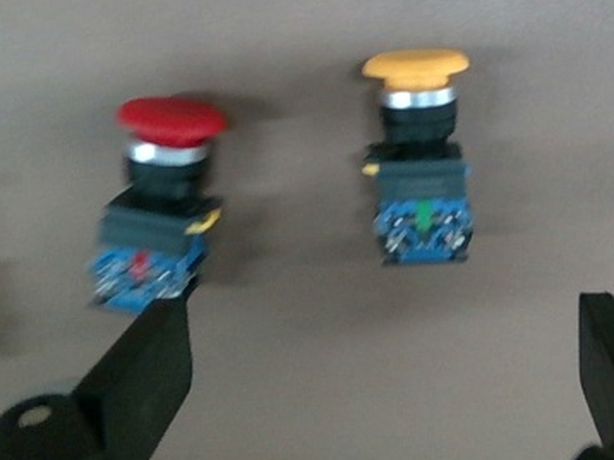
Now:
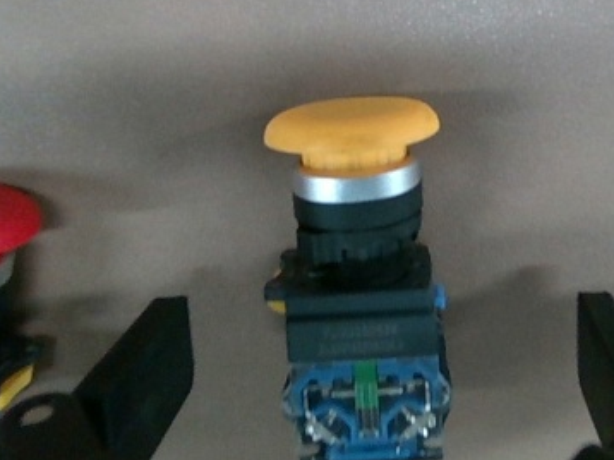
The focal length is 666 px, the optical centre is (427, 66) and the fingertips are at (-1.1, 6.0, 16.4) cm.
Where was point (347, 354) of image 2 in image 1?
[413, 195]
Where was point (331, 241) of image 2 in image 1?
[404, 130]
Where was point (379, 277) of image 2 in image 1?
[432, 151]
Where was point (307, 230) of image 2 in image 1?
[390, 124]
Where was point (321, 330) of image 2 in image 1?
[398, 182]
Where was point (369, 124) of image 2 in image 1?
[426, 62]
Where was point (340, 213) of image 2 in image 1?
[408, 114]
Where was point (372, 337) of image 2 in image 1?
[428, 186]
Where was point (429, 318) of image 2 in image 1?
[462, 177]
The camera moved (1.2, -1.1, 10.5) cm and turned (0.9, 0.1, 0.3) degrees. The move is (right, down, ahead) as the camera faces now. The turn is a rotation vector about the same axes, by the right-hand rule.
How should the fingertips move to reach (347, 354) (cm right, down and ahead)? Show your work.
In image 1: (413, 195)
Lens distortion: small
Corrected for the turn = (413, 195) rotated by (-0.9, -0.1, -0.3) degrees = (412, 206)
Parallax in y = 206 − 354 = -148 px
Pixels from centre = 206 − 66 = 140 px
Depth = (focal length × move down − pixels from centre × move ahead) / parallax = (666 × (-1.1) − 140 × 10.5) / (-148) = (-732.6 − 1470) / (-148) = -2202.6 / (-148) = 14.9 cm
Right of the camera = (x − centre x) × depth / focal length = (347 − 427) × 14.9 / 666 = -1.8 cm
Down from the camera = (y − centre y) × depth / focal length = (354 − 66) × 14.9 / 666 = 6.4 cm
From the fingertips = (right, down, depth) − fingertips = (-1.8, 6.4, 14.9) − (-1.1, 6.0, 16.4) = (-0.7, 0.4, -1.5) cm
Between the fingers? yes
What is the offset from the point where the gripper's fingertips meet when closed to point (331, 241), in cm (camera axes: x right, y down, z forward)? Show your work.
In image 1: (404, 130)
Lens distortion: small
Corrected for the turn = (404, 130) rotated by (-0.9, -0.1, -0.3) degrees = (403, 141)
Parallax in y = 141 − 241 = -100 px
Pixels from centre = 141 − 66 = 75 px
Depth = (focal length × move down − pixels from centre × move ahead) / parallax = (666 × (-1.1) − 75 × 10.5) / (-100) = (-732.6 − 787.5) / (-100) = -1520.1 / (-100) = 15.2 cm
Right of the camera = (x − centre x) × depth / focal length = (331 − 427) × 15.2 / 666 = -2.2 cm
Down from the camera = (y − centre y) × depth / focal length = (241 − 66) × 15.2 / 666 = 4.0 cm
From the fingertips = (right, down, depth) − fingertips = (-2.2, 4.0, 15.2) − (-1.1, 6.0, 16.4) = (-1.1, -2.0, -1.2) cm
Between the fingers? no
